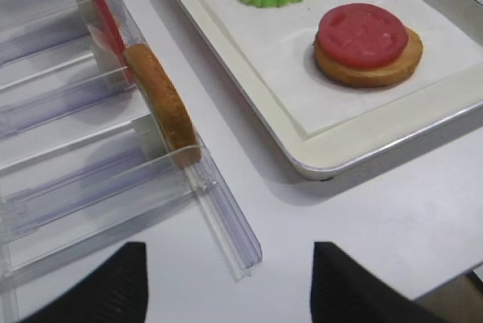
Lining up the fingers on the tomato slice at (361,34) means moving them 5.0 inches to the right and 2.2 inches up.
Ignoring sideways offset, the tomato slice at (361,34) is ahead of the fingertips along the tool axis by 11.7 inches.
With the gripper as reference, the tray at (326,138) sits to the right.
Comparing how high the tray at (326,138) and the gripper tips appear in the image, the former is higher.
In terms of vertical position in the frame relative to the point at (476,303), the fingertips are further up.
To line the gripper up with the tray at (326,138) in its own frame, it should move 3.4 inches to the right and 1.0 inches down.
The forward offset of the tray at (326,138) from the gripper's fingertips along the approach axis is 9.0 inches.
